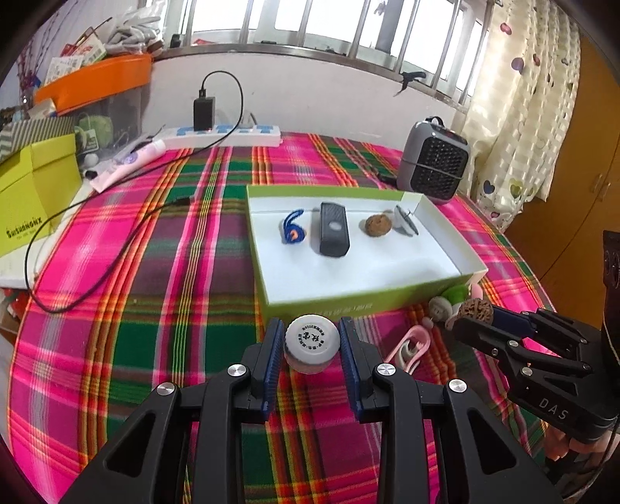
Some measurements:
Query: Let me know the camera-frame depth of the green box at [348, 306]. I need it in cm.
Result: 16.7 cm
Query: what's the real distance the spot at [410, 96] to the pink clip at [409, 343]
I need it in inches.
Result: 26.8 in
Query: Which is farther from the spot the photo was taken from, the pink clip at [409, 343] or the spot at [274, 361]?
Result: The pink clip at [409, 343]
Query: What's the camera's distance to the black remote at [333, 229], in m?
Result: 0.224 m
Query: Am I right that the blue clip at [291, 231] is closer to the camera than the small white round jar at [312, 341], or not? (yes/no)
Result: No
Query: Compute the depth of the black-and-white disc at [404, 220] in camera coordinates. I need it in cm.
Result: 26.4 cm
